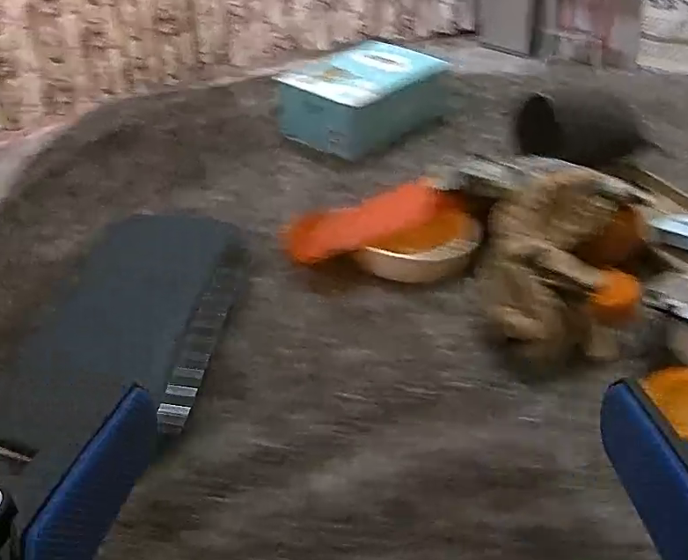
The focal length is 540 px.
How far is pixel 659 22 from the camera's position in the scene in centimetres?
175.6

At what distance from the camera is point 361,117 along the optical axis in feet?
1.108

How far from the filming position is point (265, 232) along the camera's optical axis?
0.296 m

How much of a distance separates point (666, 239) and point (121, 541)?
293mm

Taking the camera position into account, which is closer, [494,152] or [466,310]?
[466,310]

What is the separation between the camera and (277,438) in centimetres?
18.5

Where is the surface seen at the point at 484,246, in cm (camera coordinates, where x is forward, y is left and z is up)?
(26.3, -6.9, 1.6)

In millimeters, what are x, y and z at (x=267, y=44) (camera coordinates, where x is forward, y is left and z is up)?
(2437, 383, 1125)

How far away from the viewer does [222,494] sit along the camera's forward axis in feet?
0.546

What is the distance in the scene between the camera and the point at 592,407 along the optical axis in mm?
187

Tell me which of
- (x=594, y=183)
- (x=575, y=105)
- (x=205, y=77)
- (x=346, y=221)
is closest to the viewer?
(x=594, y=183)

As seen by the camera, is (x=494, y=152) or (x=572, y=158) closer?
(x=572, y=158)

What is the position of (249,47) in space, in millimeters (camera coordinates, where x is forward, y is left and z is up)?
(2399, 462, 1092)

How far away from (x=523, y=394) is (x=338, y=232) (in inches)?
4.72

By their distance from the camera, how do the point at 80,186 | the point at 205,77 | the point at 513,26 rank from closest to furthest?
the point at 80,186
the point at 205,77
the point at 513,26

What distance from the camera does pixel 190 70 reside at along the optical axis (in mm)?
2259

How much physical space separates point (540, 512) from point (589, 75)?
1.509 feet

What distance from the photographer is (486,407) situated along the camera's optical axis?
0.192 metres

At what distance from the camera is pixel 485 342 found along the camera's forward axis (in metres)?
0.219

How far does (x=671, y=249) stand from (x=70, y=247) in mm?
337

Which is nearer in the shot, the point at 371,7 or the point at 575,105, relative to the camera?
the point at 575,105

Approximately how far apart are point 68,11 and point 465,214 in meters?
2.211

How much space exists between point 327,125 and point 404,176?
0.212 ft
